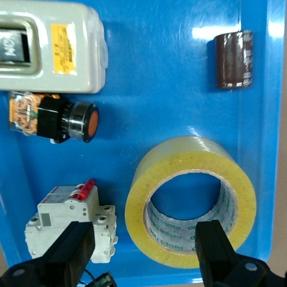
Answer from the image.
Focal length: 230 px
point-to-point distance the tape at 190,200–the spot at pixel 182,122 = 85 mm
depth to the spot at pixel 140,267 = 245 mm
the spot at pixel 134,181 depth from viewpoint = 198 mm
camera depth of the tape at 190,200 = 241 mm
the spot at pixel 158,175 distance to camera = 186 mm
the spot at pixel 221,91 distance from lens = 205 mm
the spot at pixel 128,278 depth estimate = 239 mm
